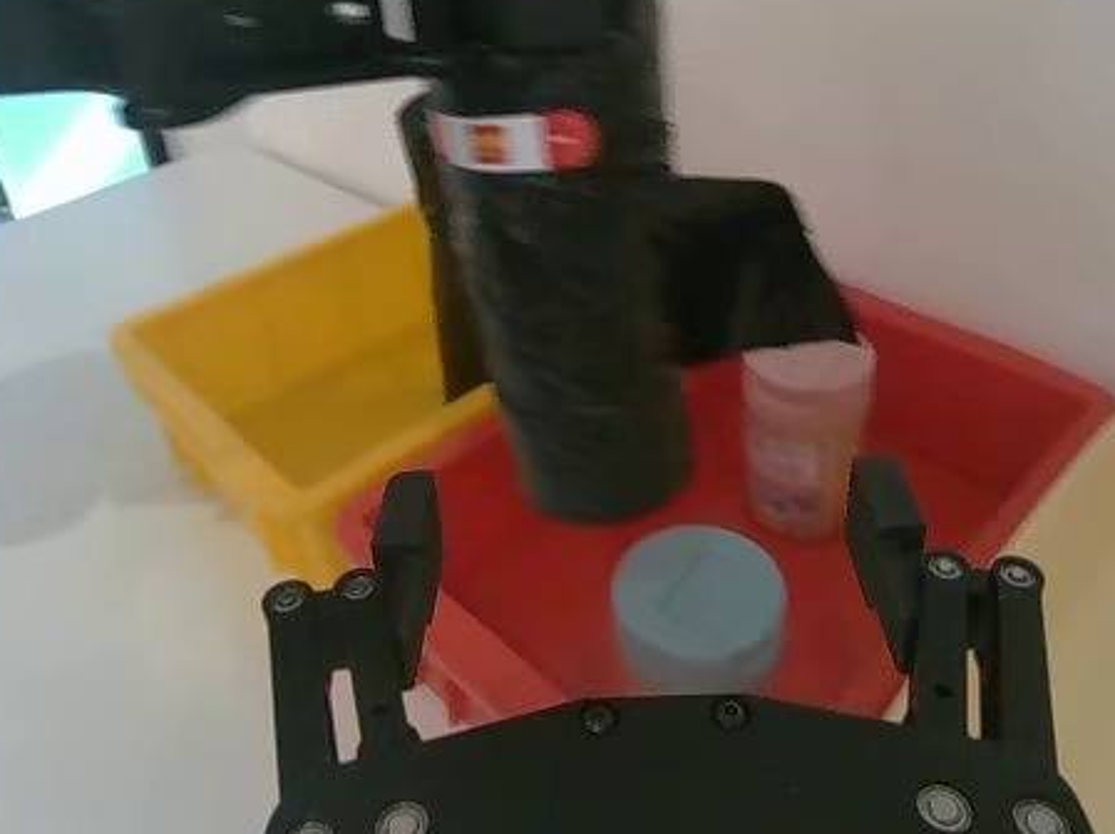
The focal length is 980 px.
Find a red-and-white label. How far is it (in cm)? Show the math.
Pixel: (559, 140)
Edge pixels: (438, 145), (600, 139)
Size in pixels = sqrt((600 - 438)^2 + (145 - 139)^2) = 162 px
Real size ≈ 3.1 cm
Depth = focal length * real size / size in pixels = 980 * 3.1 / 162 = 18.8 cm
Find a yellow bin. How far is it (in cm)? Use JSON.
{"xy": [289, 381], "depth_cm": 50.9}
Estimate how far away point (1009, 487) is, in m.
0.402
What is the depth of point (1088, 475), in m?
0.331
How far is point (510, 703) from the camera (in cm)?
26.6
